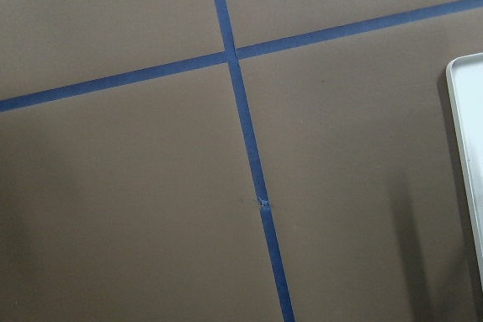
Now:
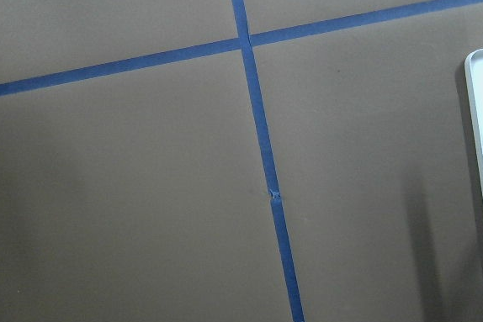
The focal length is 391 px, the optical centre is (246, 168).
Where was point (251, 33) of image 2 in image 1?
[237, 46]
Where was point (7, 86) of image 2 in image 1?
[1, 103]
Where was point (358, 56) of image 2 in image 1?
[342, 66]
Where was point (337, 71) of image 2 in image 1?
[322, 81]
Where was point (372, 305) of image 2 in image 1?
[362, 309]
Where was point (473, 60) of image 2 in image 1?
[454, 67]
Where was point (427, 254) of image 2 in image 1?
[415, 258]
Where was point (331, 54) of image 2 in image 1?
[315, 65]
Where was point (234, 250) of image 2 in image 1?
[225, 258]
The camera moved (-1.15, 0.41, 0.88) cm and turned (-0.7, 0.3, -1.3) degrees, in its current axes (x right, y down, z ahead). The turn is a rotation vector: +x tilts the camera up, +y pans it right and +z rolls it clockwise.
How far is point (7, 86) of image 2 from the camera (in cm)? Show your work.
Same point in image 1: (1, 103)
Lens distortion: small
Without the rotation = (1, 103) rotated by (0.7, -0.3, 1.3) degrees = (-1, 92)
Disparity in x = -1 - 7 = -8 px, too small to triangulate
Estimated depth ~ 33.1 cm
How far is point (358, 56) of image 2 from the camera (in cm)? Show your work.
Same point in image 1: (342, 66)
Lens distortion: small
Without the rotation = (342, 66) rotated by (0.7, -0.3, 1.3) degrees = (342, 63)
Disparity in x = 342 - 358 = -16 px
Pixels from centre = 342 - 246 = 96 px
Depth = (focal length * move right - pixels from centre * move ahead) / disparity = (391 * (-1.15) - 96 * 0.88) / (-16) = (-449.65 - 84.48) / (-16) = -534.13 / (-16) = 33.4 cm
